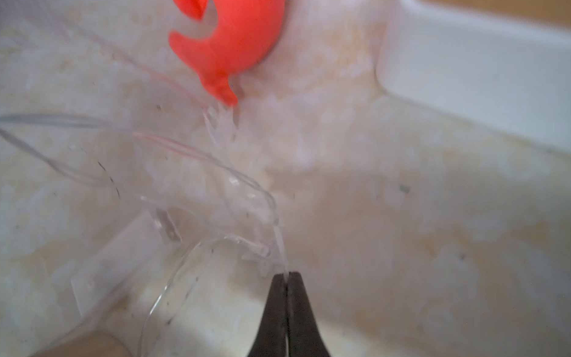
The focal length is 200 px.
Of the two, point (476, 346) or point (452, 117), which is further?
point (452, 117)

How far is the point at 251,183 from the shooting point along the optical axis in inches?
6.29

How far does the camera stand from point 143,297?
0.155m

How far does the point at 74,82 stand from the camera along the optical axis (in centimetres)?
23.2

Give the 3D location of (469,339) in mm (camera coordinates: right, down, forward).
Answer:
(100, 82, 113)

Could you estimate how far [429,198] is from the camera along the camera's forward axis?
5.22 inches

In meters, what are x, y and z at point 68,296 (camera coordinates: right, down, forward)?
(-0.178, 0.090, 0.168)

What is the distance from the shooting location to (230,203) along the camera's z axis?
159 mm

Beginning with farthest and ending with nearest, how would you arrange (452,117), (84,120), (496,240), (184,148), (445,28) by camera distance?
(84,120)
(184,148)
(452,117)
(496,240)
(445,28)

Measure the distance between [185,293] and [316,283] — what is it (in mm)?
95

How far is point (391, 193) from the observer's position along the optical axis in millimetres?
138

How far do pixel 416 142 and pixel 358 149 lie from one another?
39 mm

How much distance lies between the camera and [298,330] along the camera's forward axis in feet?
0.213

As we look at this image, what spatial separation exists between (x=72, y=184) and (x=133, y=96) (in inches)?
3.87

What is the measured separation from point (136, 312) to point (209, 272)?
6.4 centimetres

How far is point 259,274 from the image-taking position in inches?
5.61

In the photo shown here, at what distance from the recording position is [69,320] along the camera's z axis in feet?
0.534

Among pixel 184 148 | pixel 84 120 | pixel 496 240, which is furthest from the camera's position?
pixel 84 120

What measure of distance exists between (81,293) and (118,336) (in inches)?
1.96

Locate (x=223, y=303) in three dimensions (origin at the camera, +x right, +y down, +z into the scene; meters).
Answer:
(-0.043, 0.081, 0.143)

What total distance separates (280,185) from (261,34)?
110mm

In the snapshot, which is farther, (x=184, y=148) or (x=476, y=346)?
(x=184, y=148)

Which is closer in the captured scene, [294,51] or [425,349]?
[425,349]
